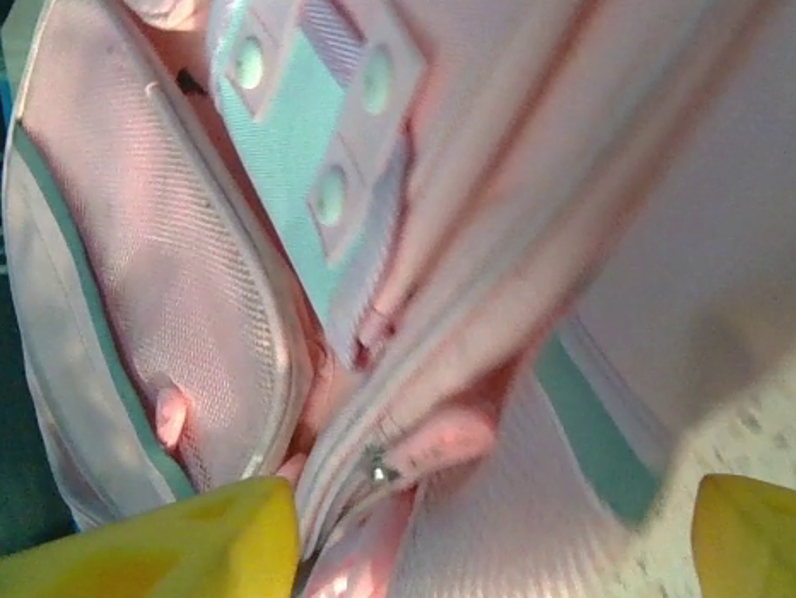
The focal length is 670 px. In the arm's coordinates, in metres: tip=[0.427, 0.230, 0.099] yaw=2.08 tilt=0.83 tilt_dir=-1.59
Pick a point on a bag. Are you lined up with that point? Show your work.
Bag: at (795, 9)
Where the gripper would land if lowered vertically: (747, 389)
Error right in the picture ≈ 0.010 m
Error up in the picture ≈ 0.084 m
Picture right, in the arm's axes = (cos(yaw), sin(yaw)) = (cos(2.08), sin(2.08)) = (-0.487, 0.873)
Picture up, in the arm's axes = (-sin(yaw), cos(yaw)) = (-0.873, -0.487)
Move = error right × picture right + error up × picture up = 0.010 × (-0.487, 0.873) + 0.084 × (-0.873, -0.487) = (-0.078, -0.032) m
Goal = tip + move = (0.427, 0.230) + (-0.078, -0.032) = (0.349, 0.198) m
Length of the move = √((-0.078)² + (-0.032)²) = 0.084 m
Lined up (within 0.02 m)? 0.084 ≥ 0.02, so no
